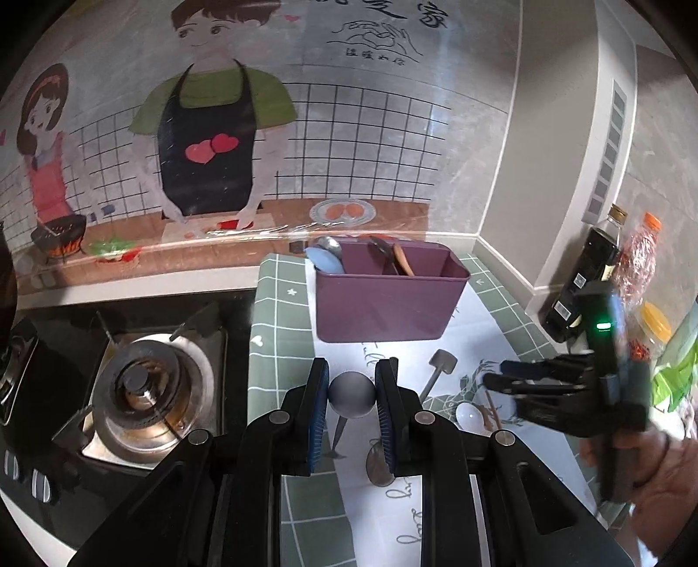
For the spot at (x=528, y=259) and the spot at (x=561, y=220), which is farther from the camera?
the spot at (x=528, y=259)
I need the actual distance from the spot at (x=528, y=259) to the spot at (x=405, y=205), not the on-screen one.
25.5 centimeters
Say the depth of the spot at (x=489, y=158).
43.5 centimeters
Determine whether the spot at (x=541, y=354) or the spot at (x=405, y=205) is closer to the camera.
the spot at (x=541, y=354)
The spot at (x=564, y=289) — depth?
35.7 centimeters
